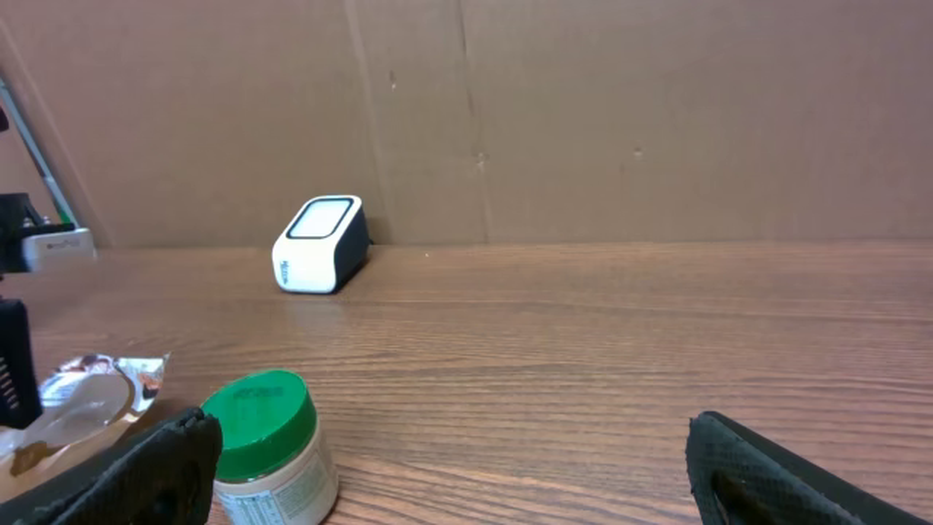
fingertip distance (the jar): 8.2 in.
